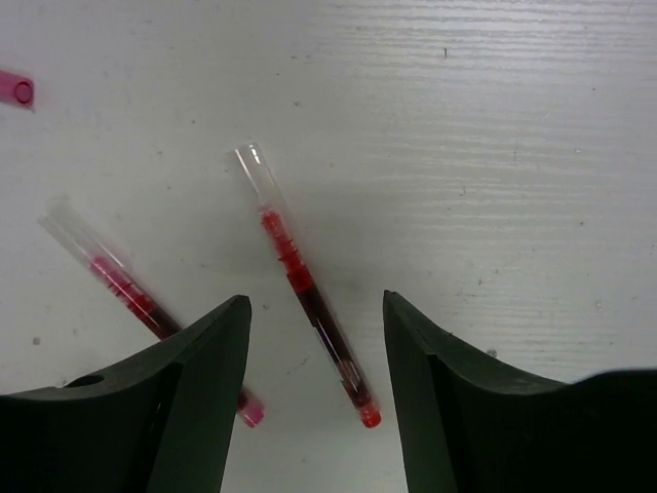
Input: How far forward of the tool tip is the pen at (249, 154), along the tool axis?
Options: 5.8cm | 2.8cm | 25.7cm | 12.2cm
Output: 5.8cm
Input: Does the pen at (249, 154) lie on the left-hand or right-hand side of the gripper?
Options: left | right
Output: left
